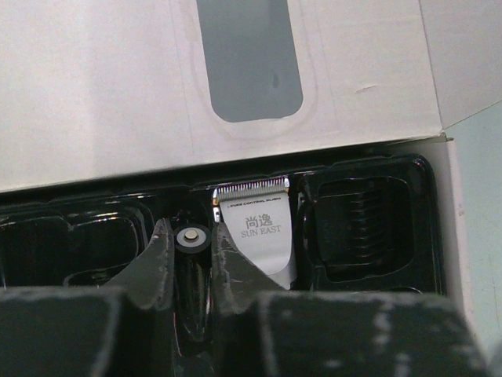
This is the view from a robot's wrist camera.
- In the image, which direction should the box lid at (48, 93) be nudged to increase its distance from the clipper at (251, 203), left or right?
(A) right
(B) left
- (B)
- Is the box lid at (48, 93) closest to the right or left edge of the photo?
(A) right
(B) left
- (B)
